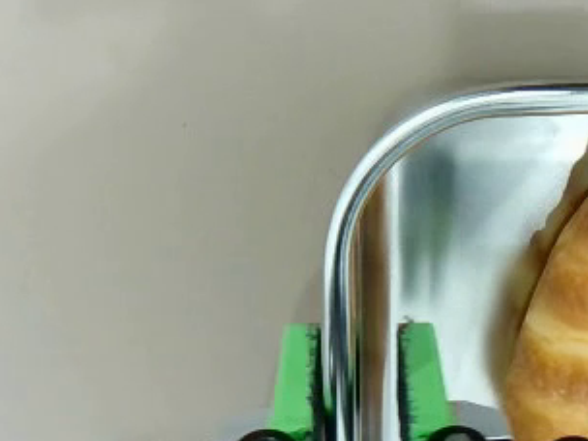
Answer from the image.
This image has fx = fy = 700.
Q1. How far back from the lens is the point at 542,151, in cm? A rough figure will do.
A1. Roughly 16 centimeters.

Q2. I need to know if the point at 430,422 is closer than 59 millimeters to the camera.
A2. No.

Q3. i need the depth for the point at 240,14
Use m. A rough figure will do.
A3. Roughly 0.15 meters.

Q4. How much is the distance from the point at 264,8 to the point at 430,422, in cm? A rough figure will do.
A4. Roughly 9 centimeters.

